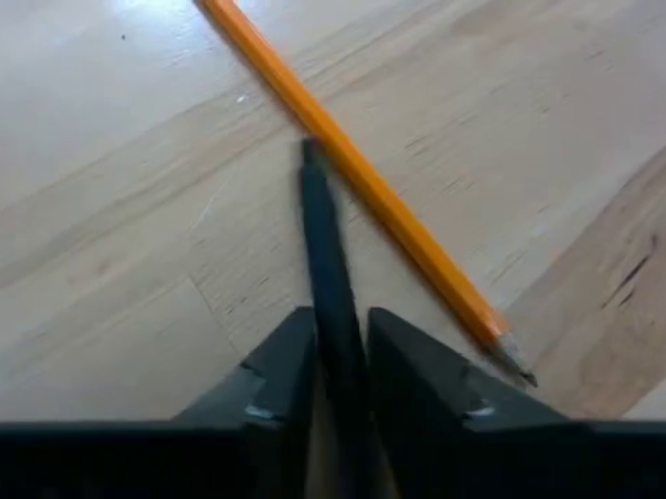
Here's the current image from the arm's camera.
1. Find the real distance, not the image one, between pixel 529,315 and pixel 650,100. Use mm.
68 millimetres
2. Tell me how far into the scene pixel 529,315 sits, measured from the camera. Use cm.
10.3 centimetres
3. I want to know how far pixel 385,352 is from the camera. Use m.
0.087 metres
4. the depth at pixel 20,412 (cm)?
9.3 centimetres
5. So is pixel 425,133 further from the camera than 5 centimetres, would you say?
Yes
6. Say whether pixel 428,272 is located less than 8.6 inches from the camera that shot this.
Yes
